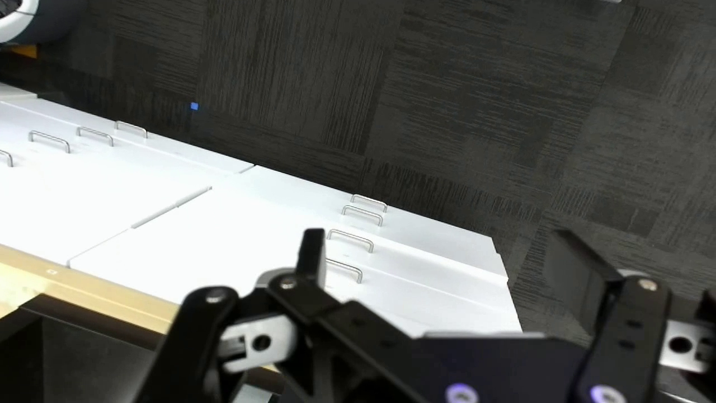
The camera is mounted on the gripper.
Pixel column 280, row 165 and pixel column 162, row 368: which one is nearer to the camera?
Pixel column 162, row 368
Is the distance from the camera to pixel column 303, row 268 greater than the distance to pixel column 654, row 109?
No
Would pixel column 106, row 111 be more than 0.7 meters from the camera in this shot?
Yes
If I'm looking through this camera, how far away is pixel column 215, row 223?
0.883 meters
What's the depth to pixel column 308, row 269?
0.126 meters
If you stretched a string from pixel column 303, row 268 straight to pixel column 162, row 368, how long would it be?
0.051 meters
How far do you reckon pixel column 106, row 111 is from pixel column 308, row 269?
1.697 meters
Estimate how far pixel column 215, row 223 lies from pixel column 654, row 109 in the physical scene.
1.259 meters
